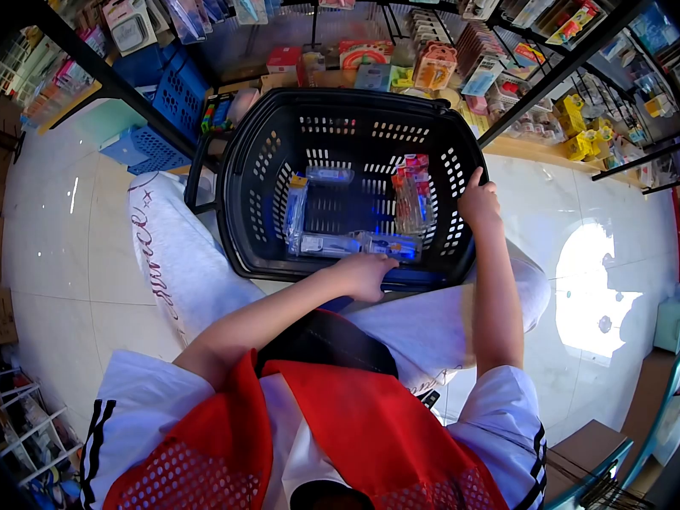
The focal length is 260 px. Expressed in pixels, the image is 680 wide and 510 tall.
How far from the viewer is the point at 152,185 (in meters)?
0.33

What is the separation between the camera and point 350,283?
0.37 metres

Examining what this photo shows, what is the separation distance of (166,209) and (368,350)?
0.37 meters

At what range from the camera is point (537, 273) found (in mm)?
339

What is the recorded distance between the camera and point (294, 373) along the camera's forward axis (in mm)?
218

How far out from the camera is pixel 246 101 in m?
0.61

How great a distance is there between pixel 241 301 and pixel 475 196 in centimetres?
41.5

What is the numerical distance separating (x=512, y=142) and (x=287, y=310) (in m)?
0.92

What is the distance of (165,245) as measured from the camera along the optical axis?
333mm

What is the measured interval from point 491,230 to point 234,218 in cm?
41.0

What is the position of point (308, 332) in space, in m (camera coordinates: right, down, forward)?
(-0.043, 0.105, 0.346)

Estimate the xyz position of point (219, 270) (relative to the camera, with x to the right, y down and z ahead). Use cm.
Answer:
(-19.8, 2.5, 39.7)

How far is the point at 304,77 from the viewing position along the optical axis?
68.7 centimetres

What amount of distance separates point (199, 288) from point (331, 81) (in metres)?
0.72

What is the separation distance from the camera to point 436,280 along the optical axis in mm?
424

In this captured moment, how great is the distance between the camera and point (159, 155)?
1.931ft

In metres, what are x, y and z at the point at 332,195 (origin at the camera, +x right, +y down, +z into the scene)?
(-0.024, -0.178, 0.765)
